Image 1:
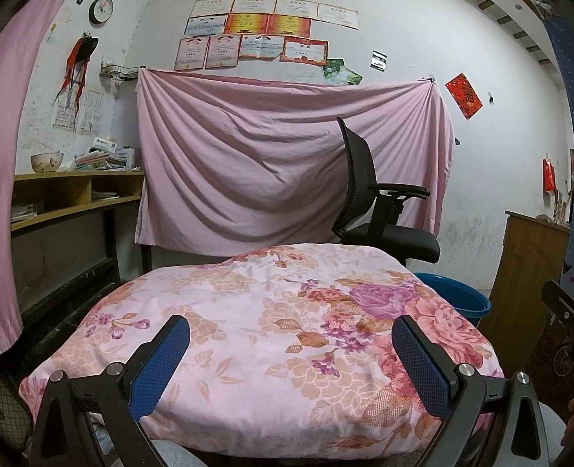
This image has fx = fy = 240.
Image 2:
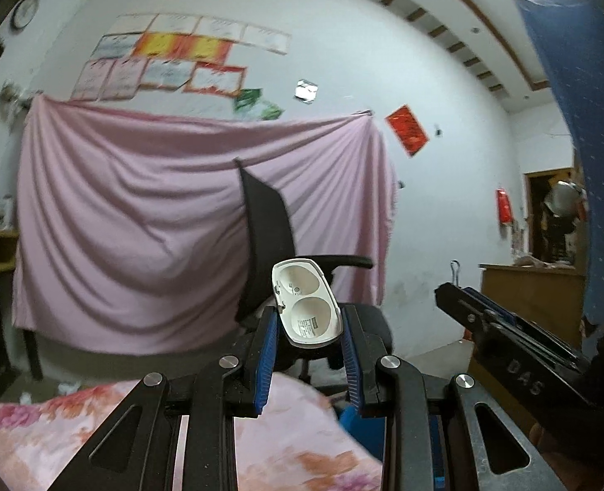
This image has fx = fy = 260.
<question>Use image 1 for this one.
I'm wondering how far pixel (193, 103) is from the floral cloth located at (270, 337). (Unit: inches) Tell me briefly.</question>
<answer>Roughly 51.1 inches in a straight line.</answer>
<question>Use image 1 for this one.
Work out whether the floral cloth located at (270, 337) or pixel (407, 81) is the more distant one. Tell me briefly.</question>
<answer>My answer is pixel (407, 81).</answer>
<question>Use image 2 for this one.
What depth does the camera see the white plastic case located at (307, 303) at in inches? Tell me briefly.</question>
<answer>I'd say 4.8 inches.</answer>
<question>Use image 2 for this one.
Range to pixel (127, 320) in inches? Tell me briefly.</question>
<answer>It's roughly 31.2 inches from the lens.</answer>
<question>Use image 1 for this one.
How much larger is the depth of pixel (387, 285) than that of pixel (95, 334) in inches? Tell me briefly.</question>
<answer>Roughly 7.9 inches.</answer>
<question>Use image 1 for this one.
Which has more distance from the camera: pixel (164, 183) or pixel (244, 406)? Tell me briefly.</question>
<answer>It would be pixel (164, 183).</answer>
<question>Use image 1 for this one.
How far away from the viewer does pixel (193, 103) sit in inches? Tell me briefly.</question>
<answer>The depth is 44.0 inches.</answer>
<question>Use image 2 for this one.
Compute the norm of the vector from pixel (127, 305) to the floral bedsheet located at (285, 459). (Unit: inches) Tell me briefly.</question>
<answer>Close to 35.8 inches.</answer>
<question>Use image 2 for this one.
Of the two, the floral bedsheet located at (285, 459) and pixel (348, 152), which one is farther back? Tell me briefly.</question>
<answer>Farther: pixel (348, 152)</answer>
